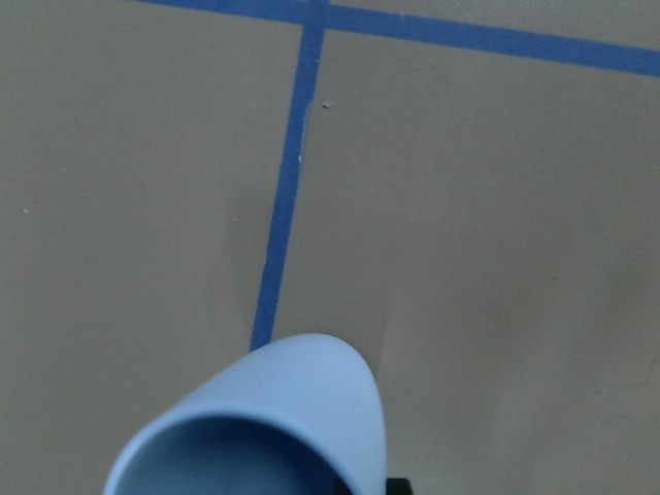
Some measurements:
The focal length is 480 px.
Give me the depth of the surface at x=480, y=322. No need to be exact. about 0.22 m
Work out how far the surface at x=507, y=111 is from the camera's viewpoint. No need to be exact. about 0.20 m
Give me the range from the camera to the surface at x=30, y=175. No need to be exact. about 0.24 m
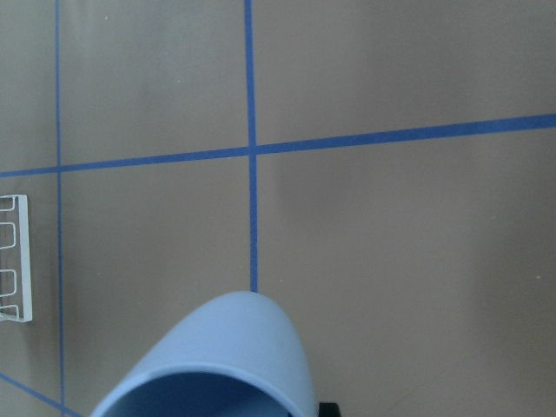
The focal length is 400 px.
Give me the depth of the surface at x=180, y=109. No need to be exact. about 0.50 m
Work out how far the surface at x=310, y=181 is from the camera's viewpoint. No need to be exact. about 0.40 m
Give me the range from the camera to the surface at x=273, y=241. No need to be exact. about 0.42 m
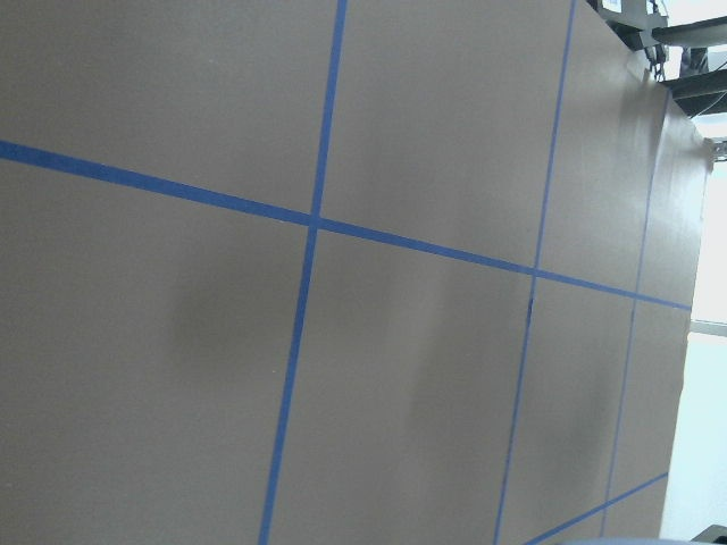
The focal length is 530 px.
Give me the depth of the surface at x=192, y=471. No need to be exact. about 0.39 m
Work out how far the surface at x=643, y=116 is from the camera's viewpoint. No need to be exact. about 0.94 m
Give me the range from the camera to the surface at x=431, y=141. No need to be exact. about 0.55 m
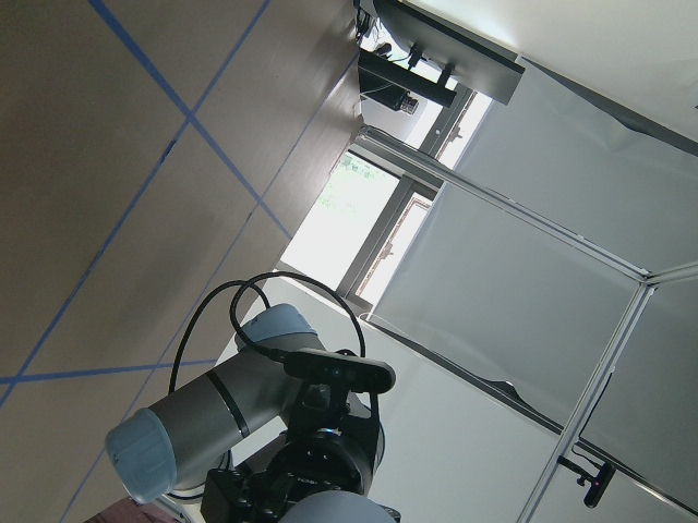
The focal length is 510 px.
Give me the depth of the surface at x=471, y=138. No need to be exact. about 2.95 m
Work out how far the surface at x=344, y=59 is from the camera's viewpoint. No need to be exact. about 1.06 m
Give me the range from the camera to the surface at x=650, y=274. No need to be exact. about 1.37 m
